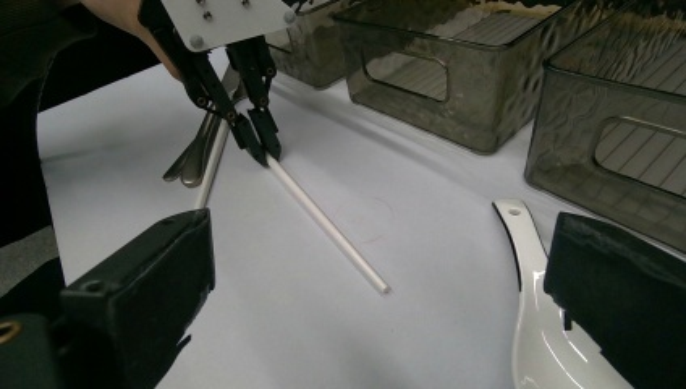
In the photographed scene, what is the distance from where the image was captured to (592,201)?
0.190 m

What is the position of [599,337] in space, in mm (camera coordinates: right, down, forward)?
(54, 30, 74)

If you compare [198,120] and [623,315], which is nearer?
[623,315]

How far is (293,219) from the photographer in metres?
0.236

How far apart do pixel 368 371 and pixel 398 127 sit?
19.1 centimetres

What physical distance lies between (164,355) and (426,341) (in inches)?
4.99

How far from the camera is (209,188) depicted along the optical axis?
0.916ft

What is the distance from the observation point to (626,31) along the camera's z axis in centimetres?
22.4

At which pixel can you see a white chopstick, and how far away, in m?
(327, 222), 0.228 m

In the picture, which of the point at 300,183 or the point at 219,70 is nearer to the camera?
the point at 300,183

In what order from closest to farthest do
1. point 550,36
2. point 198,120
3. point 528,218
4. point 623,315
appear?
point 623,315 < point 528,218 < point 550,36 < point 198,120

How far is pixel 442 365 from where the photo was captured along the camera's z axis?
15.3 centimetres

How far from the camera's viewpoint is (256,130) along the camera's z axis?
0.281 meters

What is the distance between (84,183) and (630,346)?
0.391 metres

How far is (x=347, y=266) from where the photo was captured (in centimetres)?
20.1

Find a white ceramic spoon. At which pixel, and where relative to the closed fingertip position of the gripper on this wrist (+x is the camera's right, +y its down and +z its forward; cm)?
[537,323], offset (7.9, 5.1, 4.5)

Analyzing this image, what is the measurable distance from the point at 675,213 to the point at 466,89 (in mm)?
122

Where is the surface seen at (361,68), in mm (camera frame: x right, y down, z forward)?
(16, -104, 292)

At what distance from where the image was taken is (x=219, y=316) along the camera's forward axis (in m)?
0.193
